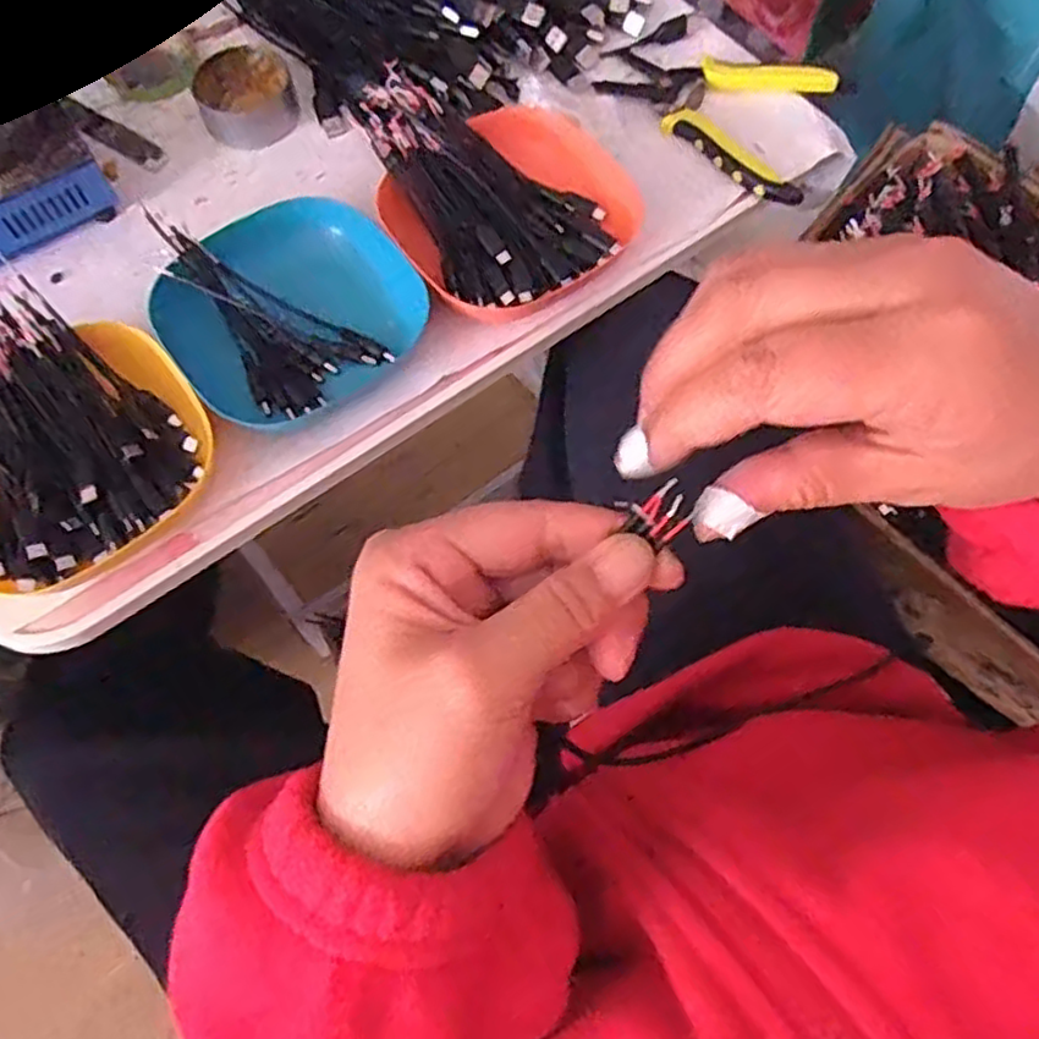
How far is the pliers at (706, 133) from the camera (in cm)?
53.0
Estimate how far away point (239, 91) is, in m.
0.522
